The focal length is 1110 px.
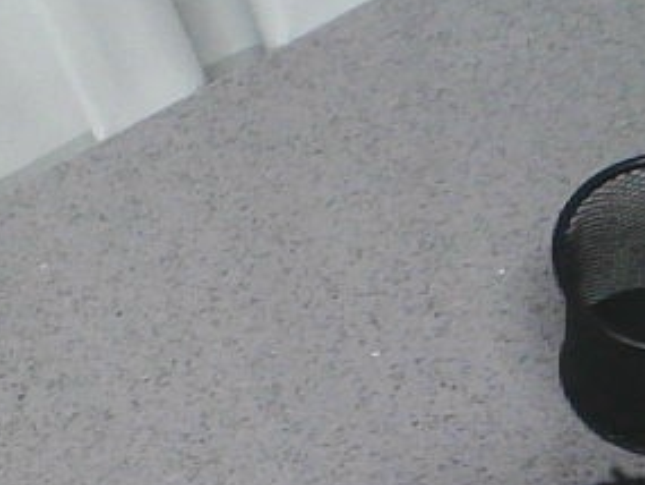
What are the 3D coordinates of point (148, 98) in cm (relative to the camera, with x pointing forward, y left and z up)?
(61.8, 9.7, 8.0)

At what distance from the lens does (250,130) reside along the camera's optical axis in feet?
1.996

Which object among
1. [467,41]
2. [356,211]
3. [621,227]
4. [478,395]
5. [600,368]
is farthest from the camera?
[467,41]

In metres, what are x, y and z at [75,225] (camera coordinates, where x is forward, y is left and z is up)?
(0.591, 0.131, 0.009)

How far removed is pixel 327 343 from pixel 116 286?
4.58 inches

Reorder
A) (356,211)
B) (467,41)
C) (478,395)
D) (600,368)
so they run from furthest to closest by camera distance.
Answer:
1. (467,41)
2. (356,211)
3. (478,395)
4. (600,368)

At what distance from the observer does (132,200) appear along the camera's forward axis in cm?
59.5

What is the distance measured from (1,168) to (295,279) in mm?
195

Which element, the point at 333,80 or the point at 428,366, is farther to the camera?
the point at 333,80

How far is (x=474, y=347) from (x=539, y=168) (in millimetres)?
106

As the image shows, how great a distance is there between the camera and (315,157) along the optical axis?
0.591 metres

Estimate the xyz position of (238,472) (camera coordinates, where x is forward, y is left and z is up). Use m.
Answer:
(0.497, 0.038, -0.103)

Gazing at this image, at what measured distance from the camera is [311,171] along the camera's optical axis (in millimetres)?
587

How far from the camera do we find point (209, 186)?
591mm

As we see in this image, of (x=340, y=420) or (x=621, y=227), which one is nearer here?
(x=621, y=227)

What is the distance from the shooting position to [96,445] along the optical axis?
0.517m

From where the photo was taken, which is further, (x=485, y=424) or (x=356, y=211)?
(x=356, y=211)

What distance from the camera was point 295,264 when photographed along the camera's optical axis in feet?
1.820

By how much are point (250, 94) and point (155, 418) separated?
0.654 ft

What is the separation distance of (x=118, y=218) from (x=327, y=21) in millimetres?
169

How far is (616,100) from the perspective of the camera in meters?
0.578

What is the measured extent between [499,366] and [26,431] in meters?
0.224

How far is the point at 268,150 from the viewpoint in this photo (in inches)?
23.59
